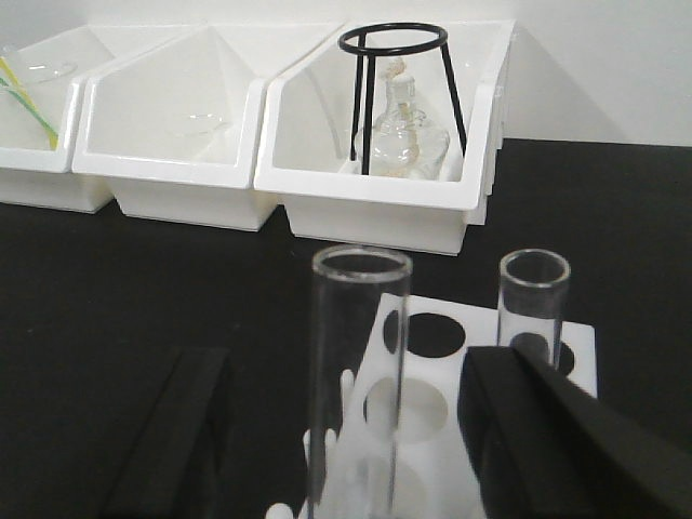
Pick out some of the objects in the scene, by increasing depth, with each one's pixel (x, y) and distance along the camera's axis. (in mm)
clear glass tube: [360, 293]; 96 mm
clear glass tube: [533, 285]; 120 mm
white tube rack: [436, 479]; 137 mm
white plastic bin: [303, 155]; 420 mm
clear glass flask: [406, 143]; 425 mm
black metal ring stand: [353, 41]; 433 mm
white plastic bin: [172, 130]; 503 mm
yellow green stick: [16, 91]; 513 mm
white plastic bin: [56, 69]; 553 mm

